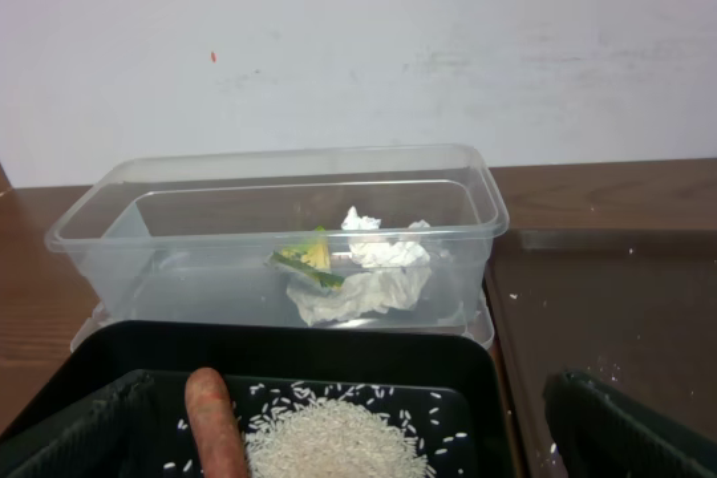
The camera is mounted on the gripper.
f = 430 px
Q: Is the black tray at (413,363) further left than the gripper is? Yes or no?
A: no
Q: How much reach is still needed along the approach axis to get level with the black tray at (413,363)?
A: 5.9 inches
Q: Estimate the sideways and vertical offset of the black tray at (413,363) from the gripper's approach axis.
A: right 1.7 inches and down 5.0 inches
